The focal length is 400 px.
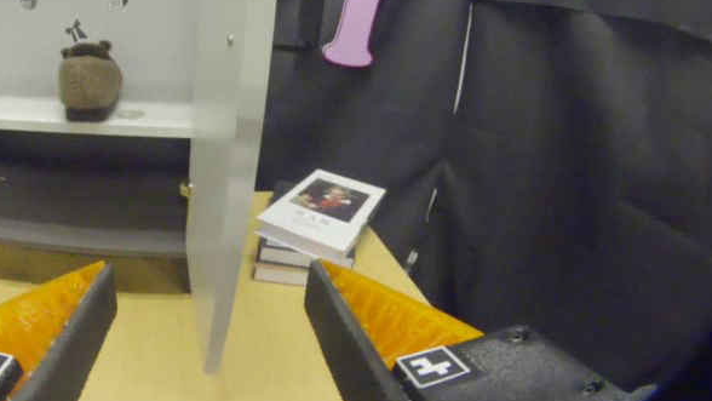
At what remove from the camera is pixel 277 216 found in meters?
0.729

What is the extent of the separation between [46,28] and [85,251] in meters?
0.465

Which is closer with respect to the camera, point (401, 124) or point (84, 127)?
point (84, 127)

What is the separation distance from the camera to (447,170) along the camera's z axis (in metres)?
1.261

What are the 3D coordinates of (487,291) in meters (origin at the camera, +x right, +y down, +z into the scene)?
(0.433, 0.331, 1.137)

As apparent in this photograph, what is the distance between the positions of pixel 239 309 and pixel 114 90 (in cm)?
41.2

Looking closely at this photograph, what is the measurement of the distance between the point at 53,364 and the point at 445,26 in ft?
3.872

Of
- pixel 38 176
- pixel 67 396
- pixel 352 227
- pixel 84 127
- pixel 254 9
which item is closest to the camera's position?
pixel 67 396

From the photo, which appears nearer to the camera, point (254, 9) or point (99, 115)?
point (254, 9)

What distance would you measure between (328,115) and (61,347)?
1.008 meters

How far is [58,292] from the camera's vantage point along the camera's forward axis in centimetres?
10.2

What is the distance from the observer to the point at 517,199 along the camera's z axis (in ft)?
3.364

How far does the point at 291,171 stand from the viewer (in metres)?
1.091

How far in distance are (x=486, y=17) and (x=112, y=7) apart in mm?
967

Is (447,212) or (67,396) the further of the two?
(447,212)

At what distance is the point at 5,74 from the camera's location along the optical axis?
1.476 feet

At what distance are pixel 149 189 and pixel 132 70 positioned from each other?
25.6cm

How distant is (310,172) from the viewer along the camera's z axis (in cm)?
111.6

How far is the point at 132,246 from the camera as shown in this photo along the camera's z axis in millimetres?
455

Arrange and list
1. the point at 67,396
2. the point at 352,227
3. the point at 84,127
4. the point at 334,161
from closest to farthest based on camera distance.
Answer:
the point at 67,396 < the point at 84,127 < the point at 352,227 < the point at 334,161

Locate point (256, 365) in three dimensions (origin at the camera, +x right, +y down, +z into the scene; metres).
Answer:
(-0.111, 0.266, 0.488)

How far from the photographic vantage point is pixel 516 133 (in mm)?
996

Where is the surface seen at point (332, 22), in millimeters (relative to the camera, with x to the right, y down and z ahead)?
(-35, -508, 899)
